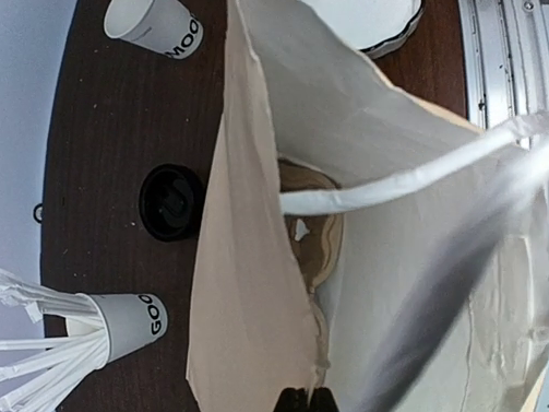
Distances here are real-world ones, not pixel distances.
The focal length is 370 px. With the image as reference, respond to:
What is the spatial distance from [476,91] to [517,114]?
4.5 centimetres

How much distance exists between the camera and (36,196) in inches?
25.09

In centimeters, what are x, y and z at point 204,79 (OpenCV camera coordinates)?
(-9.0, -15.9, 44.1)

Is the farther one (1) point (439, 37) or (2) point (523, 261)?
(1) point (439, 37)

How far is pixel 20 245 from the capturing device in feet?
1.979

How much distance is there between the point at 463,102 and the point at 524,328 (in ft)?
0.703

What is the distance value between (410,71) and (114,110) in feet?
1.407

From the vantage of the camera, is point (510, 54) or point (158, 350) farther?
point (158, 350)

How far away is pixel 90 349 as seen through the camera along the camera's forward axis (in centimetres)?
36.4

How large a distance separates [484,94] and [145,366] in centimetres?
53.3

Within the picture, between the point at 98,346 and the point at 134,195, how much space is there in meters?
0.210

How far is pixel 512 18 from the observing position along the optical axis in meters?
0.279

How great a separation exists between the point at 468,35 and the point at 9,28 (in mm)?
774

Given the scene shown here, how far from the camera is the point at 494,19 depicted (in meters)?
0.287

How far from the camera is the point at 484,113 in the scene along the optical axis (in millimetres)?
294

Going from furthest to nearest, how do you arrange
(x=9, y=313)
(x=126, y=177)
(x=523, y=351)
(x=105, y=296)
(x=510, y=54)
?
1. (x=9, y=313)
2. (x=126, y=177)
3. (x=105, y=296)
4. (x=510, y=54)
5. (x=523, y=351)

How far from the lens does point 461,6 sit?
0.303 metres

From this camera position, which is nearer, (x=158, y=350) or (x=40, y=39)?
(x=158, y=350)

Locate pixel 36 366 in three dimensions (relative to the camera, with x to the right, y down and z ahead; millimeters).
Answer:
(-265, 173, 322)

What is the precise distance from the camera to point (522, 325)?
25.5 cm

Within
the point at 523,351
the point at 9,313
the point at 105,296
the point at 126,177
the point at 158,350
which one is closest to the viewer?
the point at 523,351

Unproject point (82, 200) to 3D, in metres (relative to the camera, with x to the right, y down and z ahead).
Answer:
(-0.314, -0.010, 0.547)

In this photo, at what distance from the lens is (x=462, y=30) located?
30.4 cm
